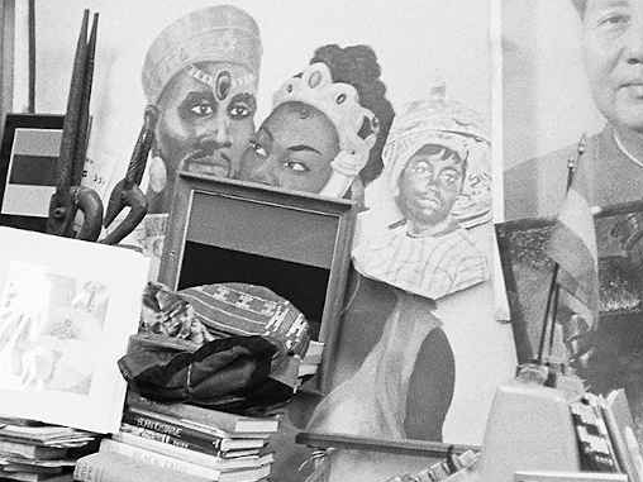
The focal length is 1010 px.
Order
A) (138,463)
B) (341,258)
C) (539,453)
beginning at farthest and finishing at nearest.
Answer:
(341,258), (138,463), (539,453)

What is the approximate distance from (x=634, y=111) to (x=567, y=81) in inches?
5.7

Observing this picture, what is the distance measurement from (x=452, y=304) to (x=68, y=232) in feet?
2.75

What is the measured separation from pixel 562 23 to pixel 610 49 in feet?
0.37

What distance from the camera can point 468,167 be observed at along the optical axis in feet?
7.16

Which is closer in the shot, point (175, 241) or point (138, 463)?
point (138, 463)

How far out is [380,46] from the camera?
2241 mm

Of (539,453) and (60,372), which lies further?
(60,372)

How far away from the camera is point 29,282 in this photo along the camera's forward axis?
2.02 meters

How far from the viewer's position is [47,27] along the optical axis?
8.19ft

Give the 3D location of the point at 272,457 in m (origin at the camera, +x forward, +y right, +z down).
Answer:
(2.08, -0.10, 0.44)

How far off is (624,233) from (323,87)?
2.31 ft

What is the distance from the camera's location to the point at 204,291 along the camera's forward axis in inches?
80.7

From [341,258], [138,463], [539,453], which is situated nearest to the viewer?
[539,453]

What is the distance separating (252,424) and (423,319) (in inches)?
19.1

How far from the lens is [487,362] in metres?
2.17

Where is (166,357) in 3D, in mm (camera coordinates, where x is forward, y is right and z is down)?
(1911, -296, 223)

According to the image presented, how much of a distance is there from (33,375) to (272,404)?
0.48m

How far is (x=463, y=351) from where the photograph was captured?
2179mm

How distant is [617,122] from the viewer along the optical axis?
6.89 ft

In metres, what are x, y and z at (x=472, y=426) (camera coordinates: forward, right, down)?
(2.17, 0.31, 0.39)

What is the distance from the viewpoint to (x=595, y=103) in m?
2.12

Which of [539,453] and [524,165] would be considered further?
[524,165]
